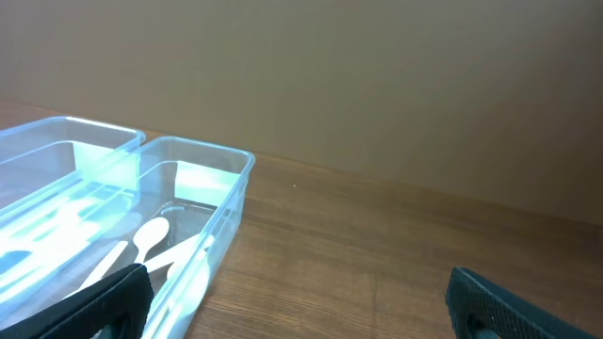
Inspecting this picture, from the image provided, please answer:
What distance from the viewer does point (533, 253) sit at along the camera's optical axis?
474 mm

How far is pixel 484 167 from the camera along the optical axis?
1.933ft

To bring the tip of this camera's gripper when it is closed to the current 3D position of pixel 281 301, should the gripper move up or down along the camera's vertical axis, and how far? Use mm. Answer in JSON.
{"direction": "down", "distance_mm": 102}

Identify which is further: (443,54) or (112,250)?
(443,54)

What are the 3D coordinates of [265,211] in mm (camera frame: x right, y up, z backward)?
(-49, -63, -452)

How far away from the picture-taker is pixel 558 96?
51.9 cm

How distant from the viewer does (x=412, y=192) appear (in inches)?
23.37

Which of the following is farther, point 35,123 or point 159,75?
point 159,75

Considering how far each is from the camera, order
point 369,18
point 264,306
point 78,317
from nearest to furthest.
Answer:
point 78,317, point 264,306, point 369,18

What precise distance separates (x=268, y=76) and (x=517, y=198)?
547mm

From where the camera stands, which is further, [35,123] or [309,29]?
[309,29]

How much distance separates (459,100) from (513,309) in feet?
1.823

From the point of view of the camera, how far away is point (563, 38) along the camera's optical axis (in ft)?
1.582

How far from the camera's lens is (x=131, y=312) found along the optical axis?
84 mm

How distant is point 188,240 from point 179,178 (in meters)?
0.096

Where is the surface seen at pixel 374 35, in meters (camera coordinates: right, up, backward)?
(0.129, 0.226, -0.516)

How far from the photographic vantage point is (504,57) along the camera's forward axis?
0.504 metres

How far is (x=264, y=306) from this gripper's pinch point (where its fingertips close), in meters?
0.236

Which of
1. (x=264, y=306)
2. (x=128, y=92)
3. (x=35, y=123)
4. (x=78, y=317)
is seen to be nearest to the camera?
(x=78, y=317)

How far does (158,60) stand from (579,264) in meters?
0.803

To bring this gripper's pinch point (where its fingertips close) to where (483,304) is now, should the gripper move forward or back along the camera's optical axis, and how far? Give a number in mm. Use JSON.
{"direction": "back", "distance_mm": 19}

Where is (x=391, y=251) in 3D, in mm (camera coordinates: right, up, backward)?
(127, -114, -418)

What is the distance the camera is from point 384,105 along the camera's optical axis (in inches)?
22.28

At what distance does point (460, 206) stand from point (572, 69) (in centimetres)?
28.8

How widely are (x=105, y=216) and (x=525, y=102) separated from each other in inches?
26.75

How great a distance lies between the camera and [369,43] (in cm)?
52.3

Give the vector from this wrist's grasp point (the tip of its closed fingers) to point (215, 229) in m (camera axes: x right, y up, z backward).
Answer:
(-0.079, -0.023, -0.196)
